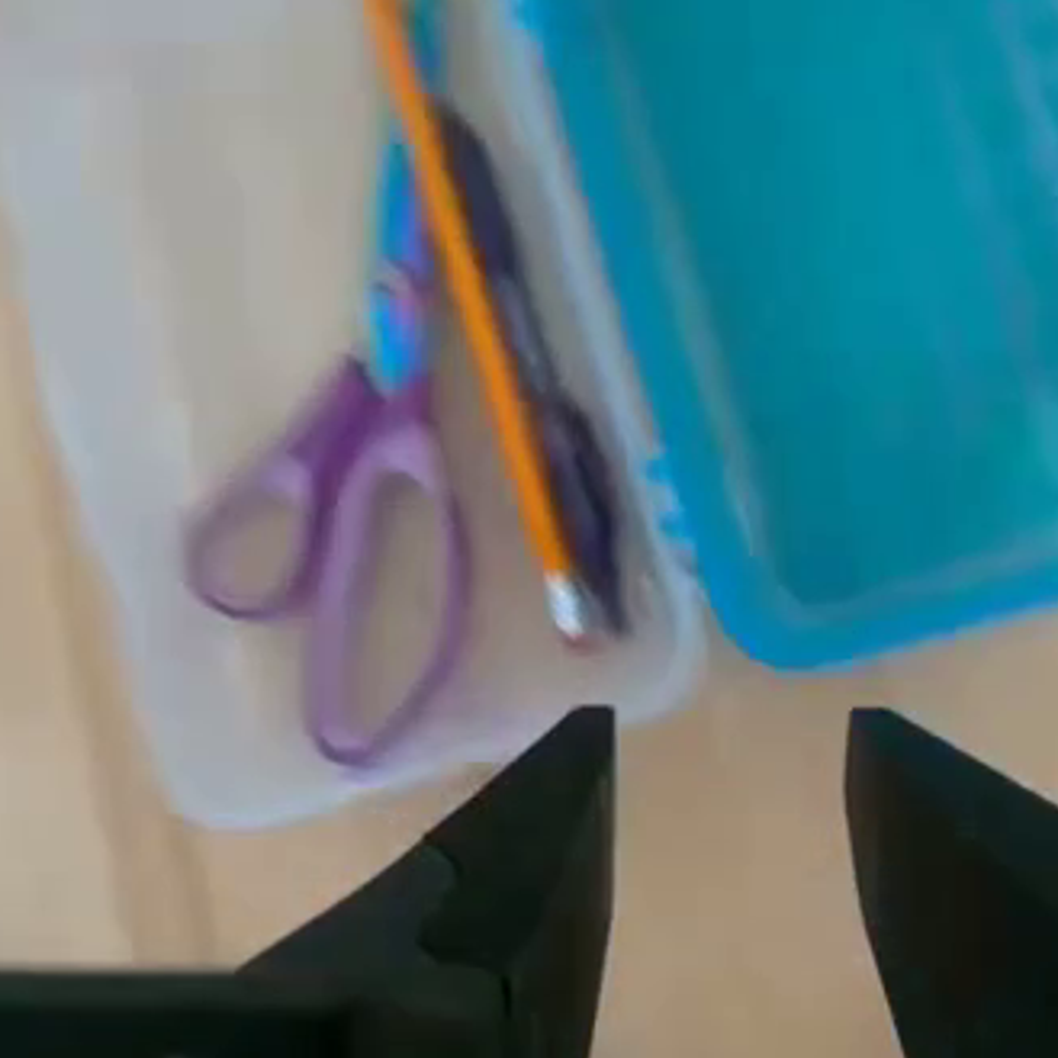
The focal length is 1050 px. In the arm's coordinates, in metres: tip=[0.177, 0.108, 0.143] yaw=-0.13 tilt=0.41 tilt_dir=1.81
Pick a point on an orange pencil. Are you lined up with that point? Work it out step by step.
Orange pencil: pixel (557, 574)
Spot straight below the gripper: (774, 659)
Gap right in the image ~ -0.052 m
Gap up in the image ~ 0.021 m
Image right, in the arm's axes = (cos(yaw), sin(yaw)) = (cos(-0.13), sin(-0.13)) = (0.992, -0.130)
Image up, in the arm's axes = (-sin(yaw), cos(yaw)) = (0.130, 0.992)
Move = gap right * image right + gap up * image up = -0.052 * (0.992, -0.130) + 0.021 * (0.130, 0.992) = (-0.049, 0.028) m
New position = tip + move = (0.177, 0.108) + (-0.049, 0.028) = (0.128, 0.136) m
Distance to move = sqrt((-0.049)**2 + 0.028**2) = 0.056 m
Lined up (within 0.02 m)? 0.056 >= 0.02, so no
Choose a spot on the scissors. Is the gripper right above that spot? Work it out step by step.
Scissors: pixel (358, 445)
Spot straight below the gripper: (774, 659)
Gap right in the image ~ -0.107 m
Gap up in the image ~ 0.055 m
Image right, in the arm's axes = (cos(yaw), sin(yaw)) = (cos(-0.13), sin(-0.13)) = (0.992, -0.130)
Image up, in the arm's axes = (-sin(yaw), cos(yaw)) = (0.130, 0.992)
Move = gap right * image right + gap up * image up = -0.107 * (0.992, -0.130) + 0.055 * (0.130, 0.992) = (-0.099, 0.068) m
New position = tip + move = (0.177, 0.108) + (-0.099, 0.068) = (0.078, 0.176) m
Distance to move = sqrt((-0.099)**2 + 0.068**2) = 0.120 m
Lined up (within 0.02 m)? 0.120 >= 0.02, so no
